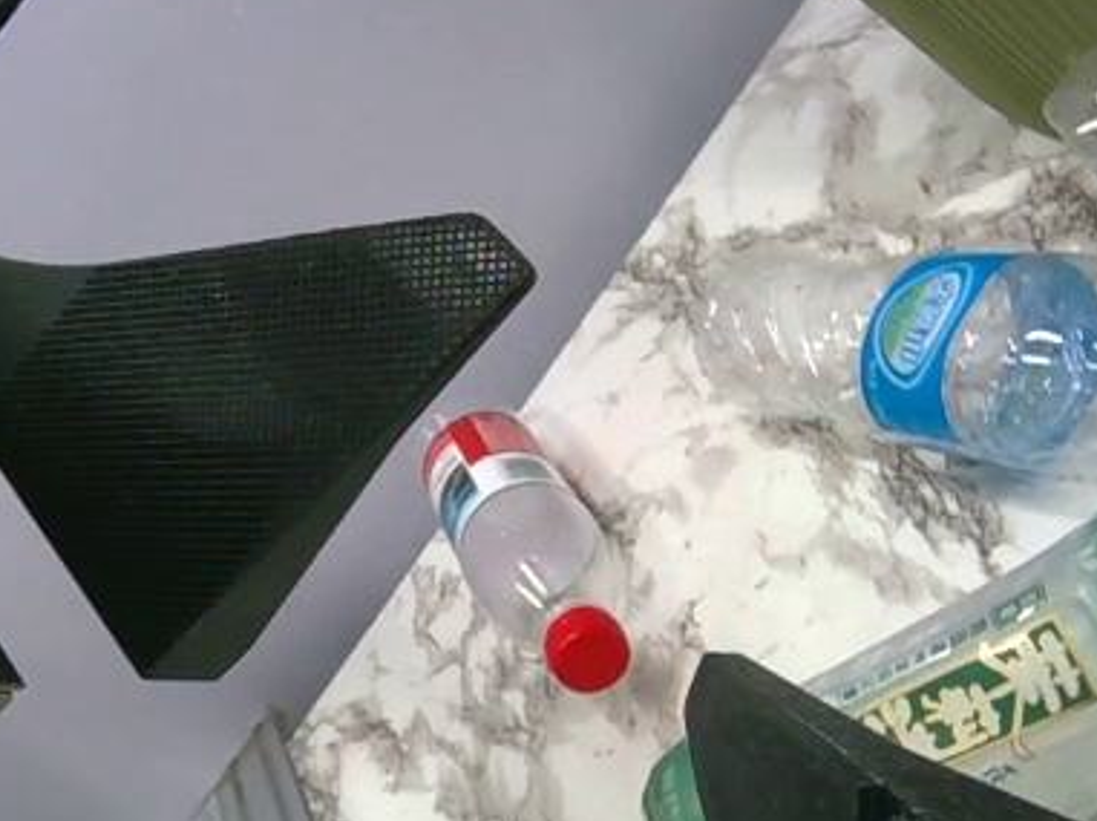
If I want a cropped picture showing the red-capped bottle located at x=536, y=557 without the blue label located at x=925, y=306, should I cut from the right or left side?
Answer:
right
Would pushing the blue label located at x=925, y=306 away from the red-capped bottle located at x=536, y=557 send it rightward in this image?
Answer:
yes
